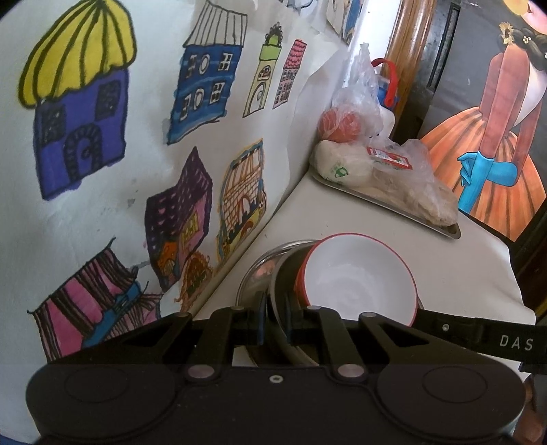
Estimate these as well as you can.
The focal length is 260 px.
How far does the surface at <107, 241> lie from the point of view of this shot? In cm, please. Approximately 7.8 centimeters.
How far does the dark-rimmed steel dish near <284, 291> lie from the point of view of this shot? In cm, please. Approximately 15.5 centimeters.
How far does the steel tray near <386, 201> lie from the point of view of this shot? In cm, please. Approximately 38.6 centimeters.
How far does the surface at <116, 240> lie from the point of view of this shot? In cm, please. Approximately 8.1 centimeters.
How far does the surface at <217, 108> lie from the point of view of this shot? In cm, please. Approximately 11.5 centimeters.
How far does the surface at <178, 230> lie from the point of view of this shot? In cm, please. Approximately 12.0 centimeters.
